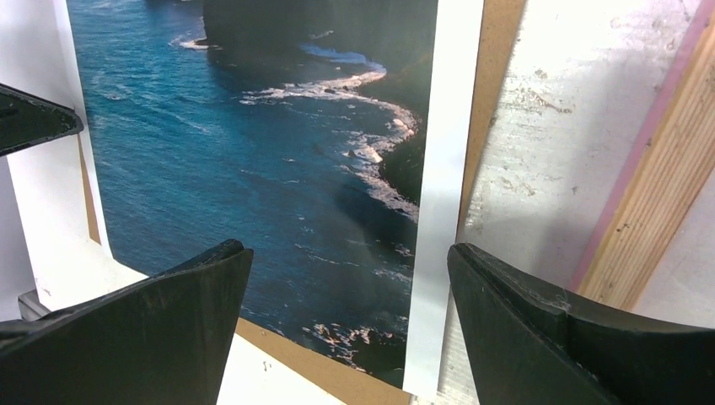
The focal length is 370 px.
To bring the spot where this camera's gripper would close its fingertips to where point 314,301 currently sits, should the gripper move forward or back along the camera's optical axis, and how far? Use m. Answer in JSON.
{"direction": "forward", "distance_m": 0.054}

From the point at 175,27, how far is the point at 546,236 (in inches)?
8.65

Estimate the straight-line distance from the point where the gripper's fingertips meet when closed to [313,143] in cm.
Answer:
5.7

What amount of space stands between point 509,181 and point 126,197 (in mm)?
274

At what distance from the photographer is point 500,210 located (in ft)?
0.468

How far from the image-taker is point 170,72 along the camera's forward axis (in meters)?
0.219

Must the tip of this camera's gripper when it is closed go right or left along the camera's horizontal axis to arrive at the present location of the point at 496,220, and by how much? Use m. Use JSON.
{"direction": "right", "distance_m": 0.059}

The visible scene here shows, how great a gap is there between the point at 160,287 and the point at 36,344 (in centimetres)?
4.0

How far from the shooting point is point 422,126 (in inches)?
5.86

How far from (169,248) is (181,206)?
4.2cm

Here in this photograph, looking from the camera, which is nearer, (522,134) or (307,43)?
(522,134)

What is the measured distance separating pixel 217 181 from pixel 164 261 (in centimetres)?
9.9

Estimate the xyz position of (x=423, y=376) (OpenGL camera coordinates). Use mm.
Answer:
(34, -86, -179)

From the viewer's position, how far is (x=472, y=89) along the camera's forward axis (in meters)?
0.137

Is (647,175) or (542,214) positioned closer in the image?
(647,175)

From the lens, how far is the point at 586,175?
0.126 metres

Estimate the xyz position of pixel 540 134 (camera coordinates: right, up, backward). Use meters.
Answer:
(0.067, 0.024, -0.130)

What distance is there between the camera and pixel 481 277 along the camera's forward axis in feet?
0.367

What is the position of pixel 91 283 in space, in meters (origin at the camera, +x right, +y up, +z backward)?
(-0.259, -0.081, -0.356)

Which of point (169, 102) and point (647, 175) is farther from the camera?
point (169, 102)

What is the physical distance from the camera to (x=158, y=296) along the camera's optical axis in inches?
3.37

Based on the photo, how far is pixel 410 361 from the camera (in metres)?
0.180

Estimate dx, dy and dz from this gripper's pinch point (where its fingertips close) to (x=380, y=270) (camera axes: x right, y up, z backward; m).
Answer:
(0.015, -0.015, -0.027)

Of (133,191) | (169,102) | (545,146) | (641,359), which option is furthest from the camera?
(133,191)

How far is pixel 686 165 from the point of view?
3.88 inches

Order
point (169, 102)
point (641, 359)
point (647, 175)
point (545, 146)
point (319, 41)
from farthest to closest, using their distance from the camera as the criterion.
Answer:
point (169, 102), point (319, 41), point (545, 146), point (647, 175), point (641, 359)
